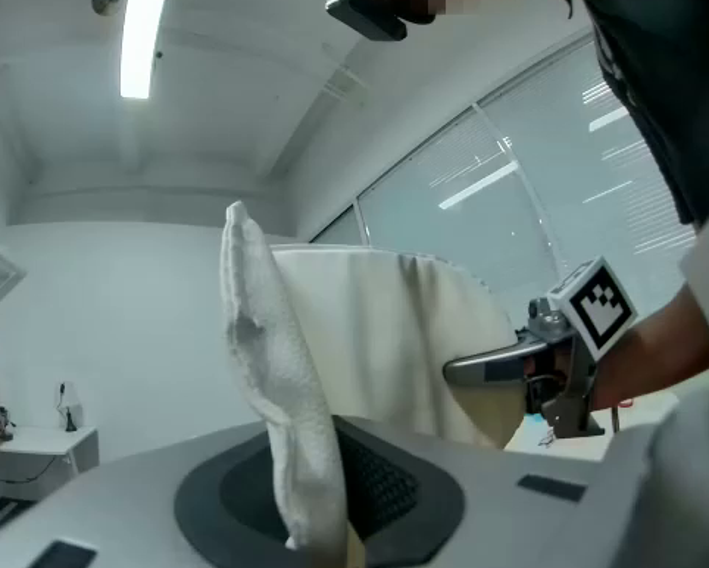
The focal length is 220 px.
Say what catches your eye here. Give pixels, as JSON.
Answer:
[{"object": "cushion", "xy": [284, 387]}]

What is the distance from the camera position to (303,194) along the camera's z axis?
2.413 m

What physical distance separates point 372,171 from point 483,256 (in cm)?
108.9

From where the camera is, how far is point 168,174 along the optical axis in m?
1.787

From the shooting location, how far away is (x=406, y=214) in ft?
4.972

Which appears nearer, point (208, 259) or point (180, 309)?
point (180, 309)

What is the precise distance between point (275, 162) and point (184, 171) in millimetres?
1062

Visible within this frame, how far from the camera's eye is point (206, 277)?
170.1 cm

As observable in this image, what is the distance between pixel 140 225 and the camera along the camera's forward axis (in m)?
1.406

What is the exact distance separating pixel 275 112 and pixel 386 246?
5.857ft

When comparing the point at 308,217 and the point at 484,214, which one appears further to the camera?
the point at 308,217

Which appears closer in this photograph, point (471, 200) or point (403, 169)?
point (471, 200)

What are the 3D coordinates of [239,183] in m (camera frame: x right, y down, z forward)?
(-1.323, -1.243, 2.325)

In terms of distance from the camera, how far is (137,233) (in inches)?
54.23

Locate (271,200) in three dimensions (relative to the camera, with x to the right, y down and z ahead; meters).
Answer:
(-0.992, -1.052, 2.557)

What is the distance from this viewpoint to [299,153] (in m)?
2.526

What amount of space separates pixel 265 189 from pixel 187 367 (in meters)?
2.215

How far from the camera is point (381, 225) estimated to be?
5.439 ft
